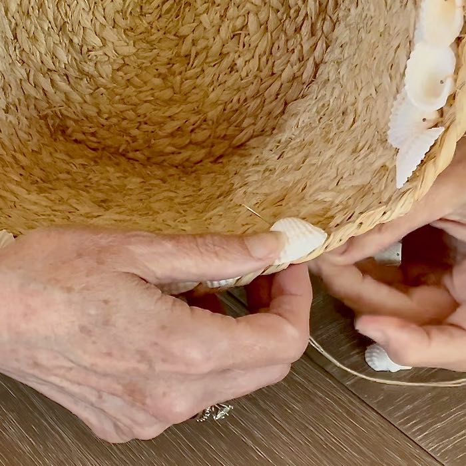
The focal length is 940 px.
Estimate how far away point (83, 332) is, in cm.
33.1
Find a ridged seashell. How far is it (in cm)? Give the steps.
Pixel: (430, 76)
Opposite edges: (425, 110), (433, 46)
Size in the image = sqrt((433 - 425)^2 + (110 - 46)^2) = 64 px
True size ≈ 2.4 cm
Depth = focal length * true size / size in the image = 940 * 2.4 / 64 = 35.2 cm
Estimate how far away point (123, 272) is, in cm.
33.4
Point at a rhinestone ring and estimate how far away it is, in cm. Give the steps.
Pixel: (214, 413)
Opposite edges: (194, 418), (232, 407)
Size in the image = sqrt((232 - 194)^2 + (418 - 407)^2) = 40 px
True size ≈ 1.7 cm
Depth = focal length * true size / size in the image = 940 * 1.7 / 40 = 40.0 cm
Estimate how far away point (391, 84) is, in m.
0.388
